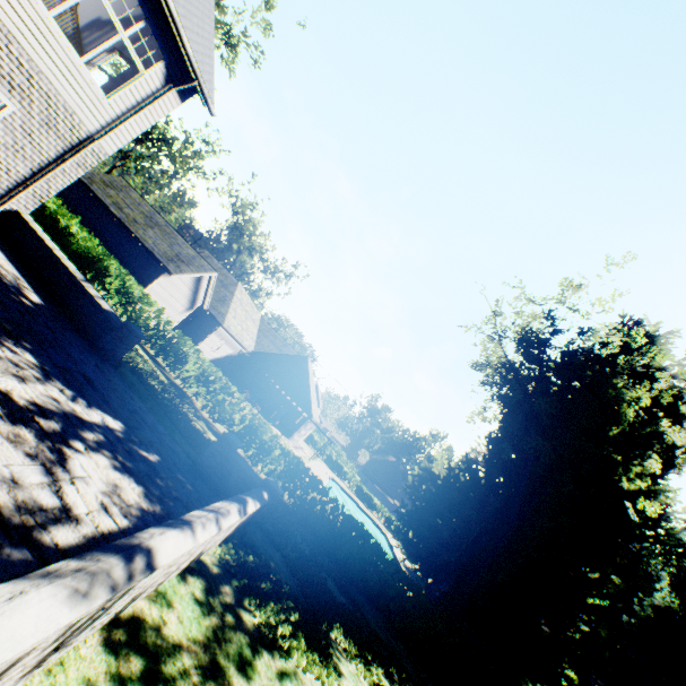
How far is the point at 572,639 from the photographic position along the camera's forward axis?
18063 mm

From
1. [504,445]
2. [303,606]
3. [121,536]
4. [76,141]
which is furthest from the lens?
[504,445]

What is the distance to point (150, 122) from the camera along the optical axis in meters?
10.6

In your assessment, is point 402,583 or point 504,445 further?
point 504,445

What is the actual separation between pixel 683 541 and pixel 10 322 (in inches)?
1675

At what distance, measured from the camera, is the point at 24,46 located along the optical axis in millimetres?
7683

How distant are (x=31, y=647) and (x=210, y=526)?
8.15 feet

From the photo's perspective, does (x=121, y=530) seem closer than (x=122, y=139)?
Yes

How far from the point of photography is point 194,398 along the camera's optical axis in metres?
18.0

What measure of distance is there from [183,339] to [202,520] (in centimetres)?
1523

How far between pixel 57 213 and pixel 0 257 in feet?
49.3

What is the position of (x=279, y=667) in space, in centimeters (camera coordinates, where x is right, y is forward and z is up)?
(-85, 477, -436)

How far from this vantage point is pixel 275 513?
1347cm

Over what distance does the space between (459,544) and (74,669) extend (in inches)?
827

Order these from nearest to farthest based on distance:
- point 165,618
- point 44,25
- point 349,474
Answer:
point 165,618 < point 44,25 < point 349,474

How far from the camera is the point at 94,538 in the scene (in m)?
3.83

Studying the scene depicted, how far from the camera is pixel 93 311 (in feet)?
28.7

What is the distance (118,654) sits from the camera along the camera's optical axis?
3.07 m

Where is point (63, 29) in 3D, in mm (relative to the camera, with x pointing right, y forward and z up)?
(-8886, 11666, 9937)

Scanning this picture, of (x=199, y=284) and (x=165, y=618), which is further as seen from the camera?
(x=199, y=284)

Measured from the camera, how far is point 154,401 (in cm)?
917

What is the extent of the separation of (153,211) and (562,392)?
28.6 metres

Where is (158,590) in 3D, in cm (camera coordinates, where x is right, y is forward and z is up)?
(-211, 407, -283)
